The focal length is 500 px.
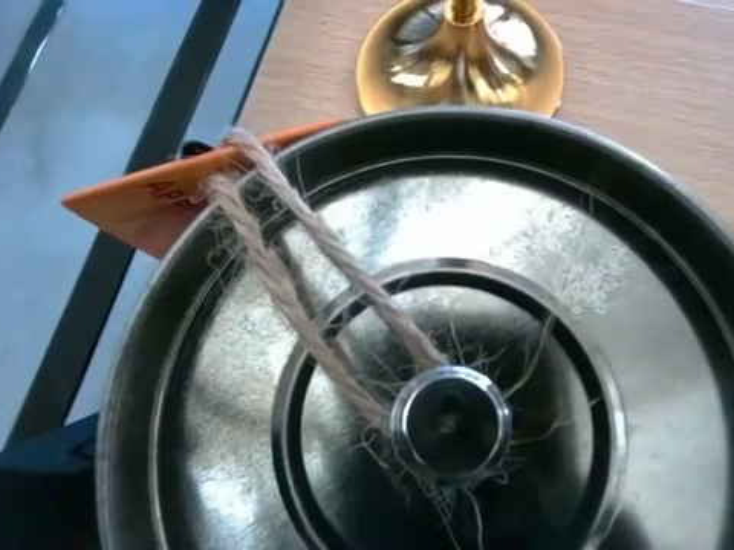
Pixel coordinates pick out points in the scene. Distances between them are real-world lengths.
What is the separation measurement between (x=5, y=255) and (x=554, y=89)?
1.528m

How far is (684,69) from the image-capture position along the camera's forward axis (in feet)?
0.500

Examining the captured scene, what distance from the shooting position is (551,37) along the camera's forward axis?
0.154m

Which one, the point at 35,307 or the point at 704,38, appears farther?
the point at 35,307

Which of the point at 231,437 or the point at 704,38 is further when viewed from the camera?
the point at 704,38

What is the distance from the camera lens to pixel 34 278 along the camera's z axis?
1.288m

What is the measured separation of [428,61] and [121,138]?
1426mm

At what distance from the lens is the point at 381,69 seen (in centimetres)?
15.8

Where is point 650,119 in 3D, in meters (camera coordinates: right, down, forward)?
(0.089, -0.049, 0.149)

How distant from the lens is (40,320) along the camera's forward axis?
125.6cm

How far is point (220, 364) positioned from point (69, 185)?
1506 millimetres

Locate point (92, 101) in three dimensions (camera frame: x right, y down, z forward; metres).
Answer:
(-0.758, -0.480, 1.410)

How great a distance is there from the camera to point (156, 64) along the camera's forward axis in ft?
4.655

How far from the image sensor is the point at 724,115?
14.7cm

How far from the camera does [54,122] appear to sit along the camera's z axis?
4.614 ft

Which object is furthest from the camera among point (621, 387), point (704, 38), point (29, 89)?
point (29, 89)

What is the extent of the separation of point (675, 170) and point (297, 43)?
13.0cm

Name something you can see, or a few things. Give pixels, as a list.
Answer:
- squat silver holder (461,330)
